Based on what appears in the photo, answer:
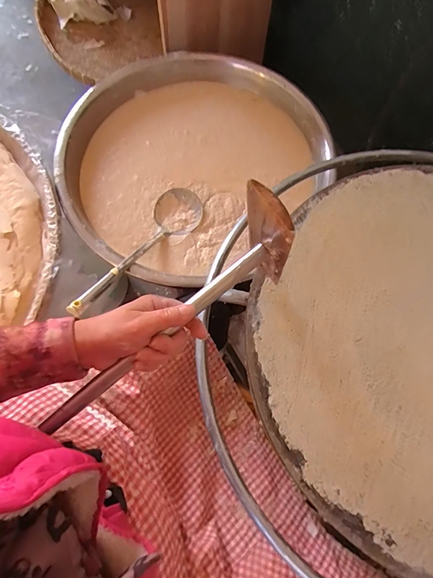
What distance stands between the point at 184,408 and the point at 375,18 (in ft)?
3.54

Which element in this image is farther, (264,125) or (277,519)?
(264,125)

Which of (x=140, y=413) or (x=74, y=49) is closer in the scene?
(x=140, y=413)

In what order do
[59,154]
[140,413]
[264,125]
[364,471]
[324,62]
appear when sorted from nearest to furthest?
[364,471] → [140,413] → [59,154] → [264,125] → [324,62]

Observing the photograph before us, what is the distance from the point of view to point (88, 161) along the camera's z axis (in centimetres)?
84.3

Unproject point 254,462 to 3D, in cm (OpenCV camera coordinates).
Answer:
(6.3, 28.6, 59.2)

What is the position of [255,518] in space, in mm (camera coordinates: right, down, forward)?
(49, 286, 447)

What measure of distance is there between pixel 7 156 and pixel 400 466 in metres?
0.92

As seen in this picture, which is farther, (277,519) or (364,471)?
(277,519)

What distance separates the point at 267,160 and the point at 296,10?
0.64m

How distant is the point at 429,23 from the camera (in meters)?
0.83

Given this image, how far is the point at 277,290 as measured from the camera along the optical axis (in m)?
0.51

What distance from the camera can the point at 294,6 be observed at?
3.650 feet

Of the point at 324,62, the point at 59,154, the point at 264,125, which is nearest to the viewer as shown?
the point at 59,154

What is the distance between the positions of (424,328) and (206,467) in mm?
386

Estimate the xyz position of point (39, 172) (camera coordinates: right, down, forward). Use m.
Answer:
(-0.373, -0.244, 0.754)

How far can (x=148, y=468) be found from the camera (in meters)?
0.47

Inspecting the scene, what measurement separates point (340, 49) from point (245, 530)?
126.0 cm

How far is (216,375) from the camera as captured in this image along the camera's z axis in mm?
608

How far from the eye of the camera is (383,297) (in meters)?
0.52

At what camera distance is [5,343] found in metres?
0.34

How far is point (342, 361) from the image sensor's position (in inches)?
19.05

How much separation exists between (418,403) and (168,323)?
0.35 metres
